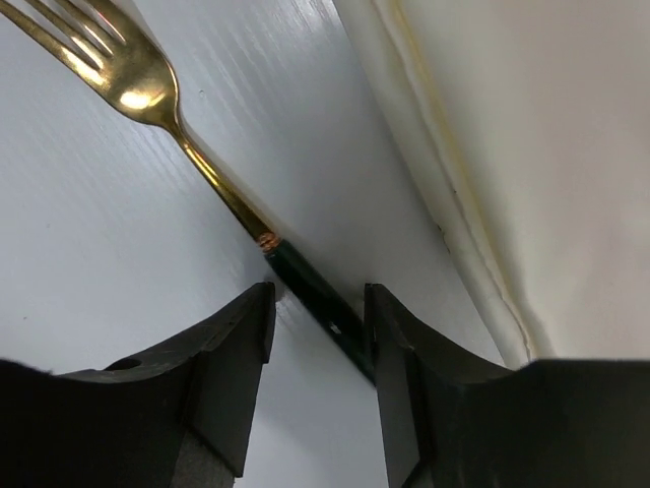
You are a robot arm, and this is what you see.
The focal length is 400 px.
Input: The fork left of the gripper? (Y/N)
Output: Y
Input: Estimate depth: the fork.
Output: 4.6 inches
